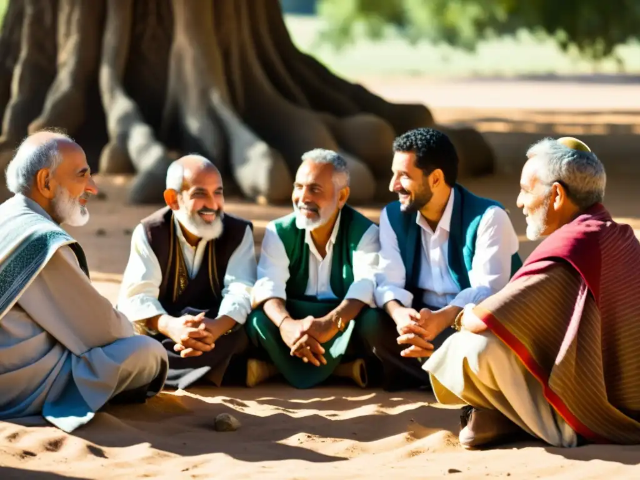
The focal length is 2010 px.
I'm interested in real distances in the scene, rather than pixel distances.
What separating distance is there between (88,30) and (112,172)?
6.17 feet

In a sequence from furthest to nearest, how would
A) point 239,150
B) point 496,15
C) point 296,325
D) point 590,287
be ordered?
point 496,15, point 239,150, point 296,325, point 590,287

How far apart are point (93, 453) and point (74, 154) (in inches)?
63.0

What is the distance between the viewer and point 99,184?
21387 mm

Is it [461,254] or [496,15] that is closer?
[461,254]

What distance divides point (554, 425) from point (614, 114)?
32242 mm

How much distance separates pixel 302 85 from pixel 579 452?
1624 centimetres

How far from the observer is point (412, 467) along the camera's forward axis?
26.3ft

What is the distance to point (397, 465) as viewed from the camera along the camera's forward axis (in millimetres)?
8136

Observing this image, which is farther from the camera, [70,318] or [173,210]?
[173,210]

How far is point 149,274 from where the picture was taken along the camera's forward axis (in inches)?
415

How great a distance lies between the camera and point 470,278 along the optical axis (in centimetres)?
1029

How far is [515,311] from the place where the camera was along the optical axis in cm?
808

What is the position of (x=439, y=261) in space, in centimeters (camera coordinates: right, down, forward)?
(63, 11, 1057)

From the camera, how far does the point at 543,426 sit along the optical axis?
8255 millimetres

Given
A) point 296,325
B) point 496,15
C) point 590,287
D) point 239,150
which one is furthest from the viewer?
point 496,15

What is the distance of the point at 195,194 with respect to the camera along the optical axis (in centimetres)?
1046

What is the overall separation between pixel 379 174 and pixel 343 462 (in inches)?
546

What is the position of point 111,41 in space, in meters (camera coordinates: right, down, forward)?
(-2.33, -2.22, 22.47)

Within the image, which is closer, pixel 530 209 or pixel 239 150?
pixel 530 209

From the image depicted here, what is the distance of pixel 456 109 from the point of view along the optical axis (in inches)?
1682

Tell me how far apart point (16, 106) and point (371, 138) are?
4315 millimetres

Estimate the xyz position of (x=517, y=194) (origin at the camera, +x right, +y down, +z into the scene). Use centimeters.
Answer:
(212, -49, 2151)
